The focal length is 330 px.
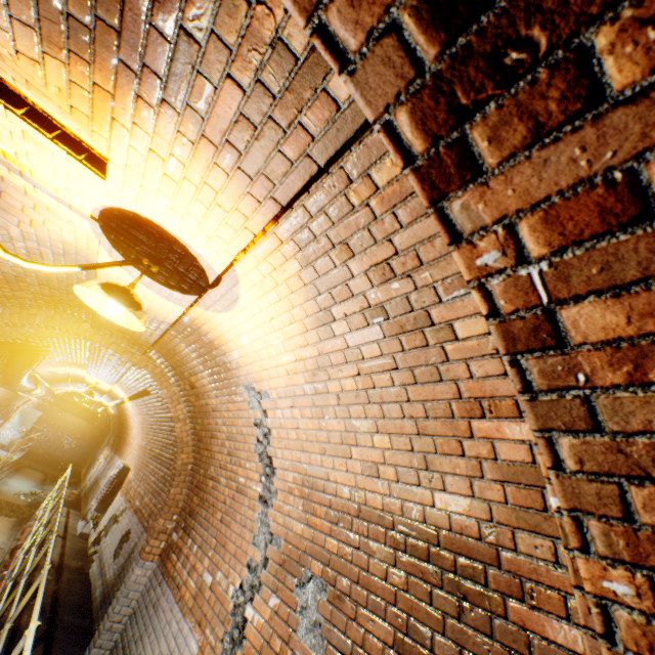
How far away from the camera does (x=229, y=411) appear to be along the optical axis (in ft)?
13.0

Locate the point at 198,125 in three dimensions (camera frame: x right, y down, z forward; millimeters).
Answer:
(-538, -840, 1361)

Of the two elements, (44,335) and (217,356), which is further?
(44,335)

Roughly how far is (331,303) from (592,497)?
1502mm

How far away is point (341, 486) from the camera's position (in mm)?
2330

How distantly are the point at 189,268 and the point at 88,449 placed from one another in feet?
90.1

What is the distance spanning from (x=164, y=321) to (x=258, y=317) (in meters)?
1.52

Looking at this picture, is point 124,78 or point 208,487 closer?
point 124,78

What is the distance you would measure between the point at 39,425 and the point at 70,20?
2857 centimetres

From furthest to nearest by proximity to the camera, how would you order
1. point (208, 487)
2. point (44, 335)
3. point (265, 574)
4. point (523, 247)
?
point (44, 335) > point (208, 487) > point (265, 574) > point (523, 247)

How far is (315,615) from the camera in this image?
7.36ft

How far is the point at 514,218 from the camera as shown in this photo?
1.73ft

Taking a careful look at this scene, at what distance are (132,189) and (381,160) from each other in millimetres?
1455

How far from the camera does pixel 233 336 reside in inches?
121

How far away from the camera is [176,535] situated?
15.7 ft

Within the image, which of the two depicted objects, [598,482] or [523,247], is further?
[598,482]

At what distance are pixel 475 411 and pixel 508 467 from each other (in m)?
0.25

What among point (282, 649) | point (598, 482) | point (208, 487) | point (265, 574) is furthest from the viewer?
point (208, 487)

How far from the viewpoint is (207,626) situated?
3.13m

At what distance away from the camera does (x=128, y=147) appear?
161cm

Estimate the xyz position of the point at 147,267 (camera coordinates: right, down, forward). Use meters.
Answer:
(-1.31, -0.44, 2.40)

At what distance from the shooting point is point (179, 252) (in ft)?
7.35

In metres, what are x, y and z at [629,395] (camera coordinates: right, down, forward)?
(0.49, 0.11, 0.53)
